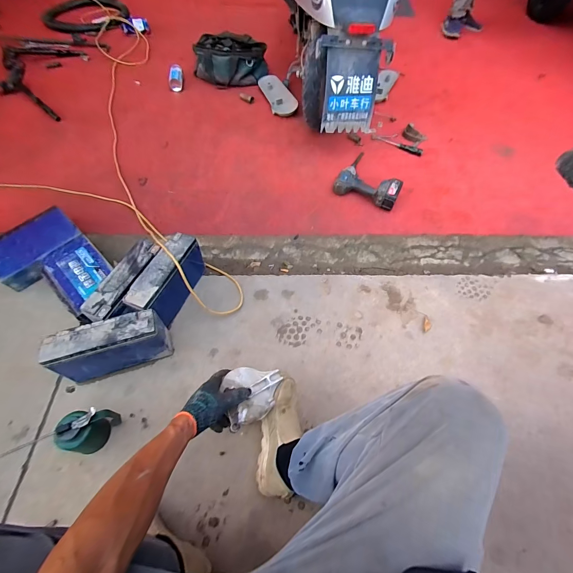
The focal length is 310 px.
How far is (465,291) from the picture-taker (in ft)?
3.582

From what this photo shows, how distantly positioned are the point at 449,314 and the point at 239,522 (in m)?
0.870

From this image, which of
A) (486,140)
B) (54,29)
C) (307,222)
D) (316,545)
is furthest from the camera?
(54,29)

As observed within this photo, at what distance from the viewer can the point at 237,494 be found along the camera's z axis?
2.513 feet

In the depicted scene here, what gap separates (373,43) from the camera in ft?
3.486

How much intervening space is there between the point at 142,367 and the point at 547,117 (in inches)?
92.83

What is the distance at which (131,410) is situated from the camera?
2.867ft

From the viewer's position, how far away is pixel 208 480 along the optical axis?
78.6 cm

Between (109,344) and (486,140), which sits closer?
(109,344)

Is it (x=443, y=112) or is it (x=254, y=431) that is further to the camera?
(x=443, y=112)

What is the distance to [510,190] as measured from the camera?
1.326 metres

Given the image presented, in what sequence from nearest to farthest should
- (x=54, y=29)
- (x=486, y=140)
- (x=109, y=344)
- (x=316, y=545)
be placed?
(x=316, y=545)
(x=109, y=344)
(x=486, y=140)
(x=54, y=29)

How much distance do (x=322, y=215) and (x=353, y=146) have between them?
1.530 feet

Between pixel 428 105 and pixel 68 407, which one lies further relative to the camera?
pixel 428 105

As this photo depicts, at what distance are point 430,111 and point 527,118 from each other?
1.870ft

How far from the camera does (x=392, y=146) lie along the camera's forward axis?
4.562 ft

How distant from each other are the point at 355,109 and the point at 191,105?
84.9cm

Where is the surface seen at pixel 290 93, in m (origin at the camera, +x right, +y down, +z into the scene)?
(0.020, -1.009, 1.602)

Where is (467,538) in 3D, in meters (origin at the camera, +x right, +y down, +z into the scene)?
(0.221, 0.309, 0.372)

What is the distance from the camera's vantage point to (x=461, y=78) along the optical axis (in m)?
1.884

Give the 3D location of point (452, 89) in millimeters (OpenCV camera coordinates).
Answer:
(978, -1162, 1804)

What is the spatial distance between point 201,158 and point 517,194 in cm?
137.2

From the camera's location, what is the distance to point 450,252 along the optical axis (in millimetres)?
1178
